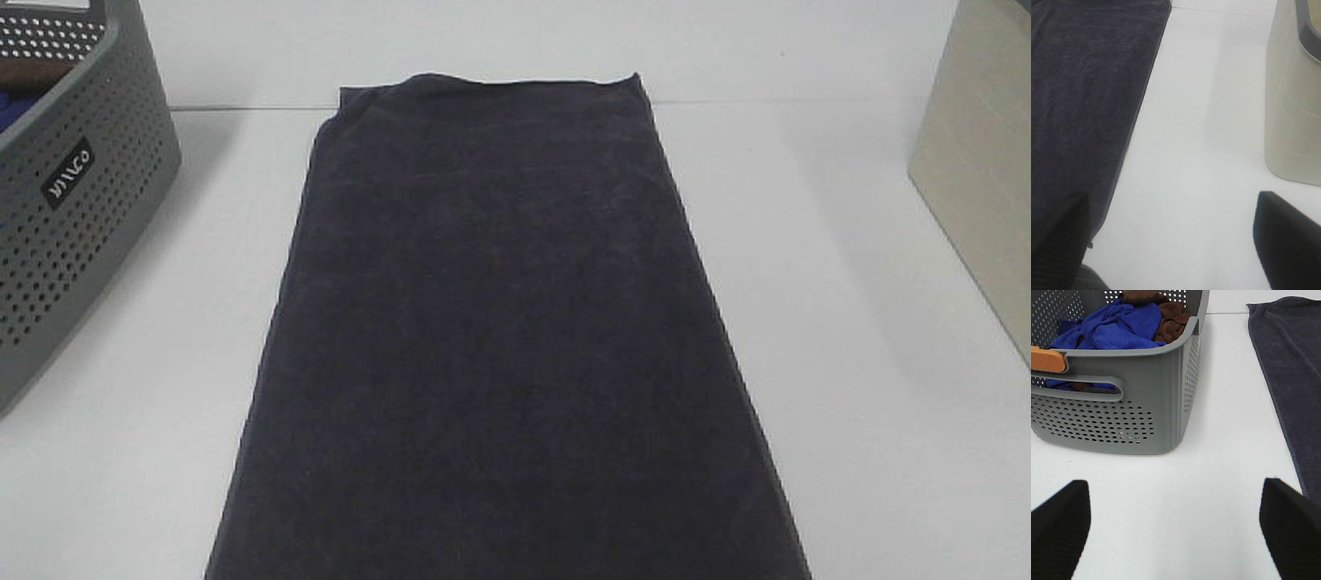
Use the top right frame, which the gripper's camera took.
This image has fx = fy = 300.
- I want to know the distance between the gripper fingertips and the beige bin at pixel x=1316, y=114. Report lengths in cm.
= 23.5
